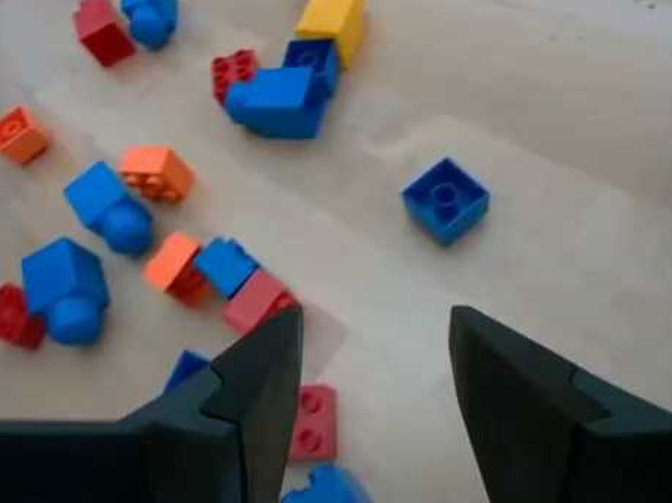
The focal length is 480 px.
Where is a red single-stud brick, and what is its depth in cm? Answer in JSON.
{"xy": [313, 446], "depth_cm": 20.7}
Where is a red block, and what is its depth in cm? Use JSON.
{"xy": [100, 33], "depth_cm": 36.7}
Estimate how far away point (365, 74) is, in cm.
32.1
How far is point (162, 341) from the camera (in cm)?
27.2
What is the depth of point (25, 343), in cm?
28.2
